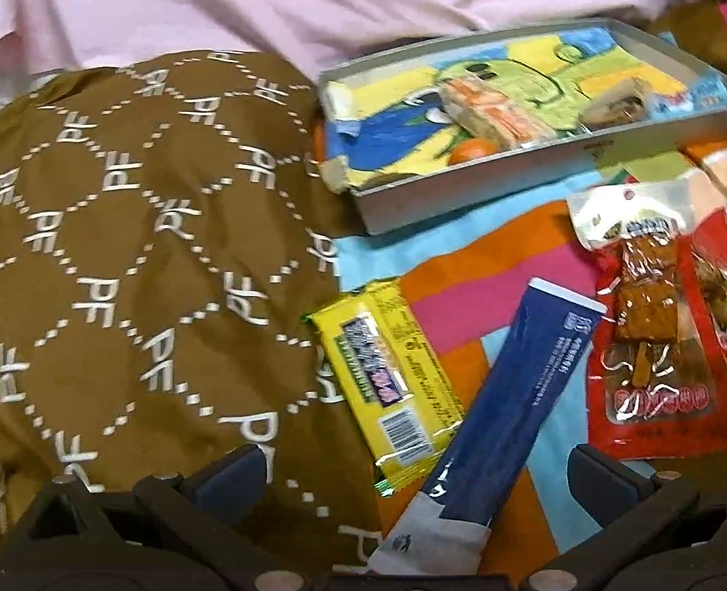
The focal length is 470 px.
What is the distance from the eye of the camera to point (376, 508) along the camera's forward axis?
7.78 inches

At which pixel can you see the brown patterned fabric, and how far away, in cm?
(98, 279), 25.3 cm

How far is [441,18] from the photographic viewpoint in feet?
1.402

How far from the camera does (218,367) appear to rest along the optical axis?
210 millimetres

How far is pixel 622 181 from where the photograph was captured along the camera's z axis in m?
0.276

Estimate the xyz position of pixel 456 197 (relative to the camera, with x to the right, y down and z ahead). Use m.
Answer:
(0.058, -0.063, 0.291)

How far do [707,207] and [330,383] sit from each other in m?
0.270

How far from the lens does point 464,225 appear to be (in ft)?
1.005

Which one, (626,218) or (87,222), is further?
(87,222)

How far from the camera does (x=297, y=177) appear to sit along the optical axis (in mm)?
323

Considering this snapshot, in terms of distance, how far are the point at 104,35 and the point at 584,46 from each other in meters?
0.516

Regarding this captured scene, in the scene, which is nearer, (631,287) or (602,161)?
(631,287)

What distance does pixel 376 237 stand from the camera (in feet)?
1.074

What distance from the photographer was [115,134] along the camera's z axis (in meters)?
0.301

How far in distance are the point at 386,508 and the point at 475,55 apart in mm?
450

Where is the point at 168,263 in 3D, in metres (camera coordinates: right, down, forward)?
(-0.113, -0.020, 0.255)

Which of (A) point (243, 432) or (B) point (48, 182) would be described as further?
(B) point (48, 182)

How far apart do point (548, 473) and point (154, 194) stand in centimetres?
28.7
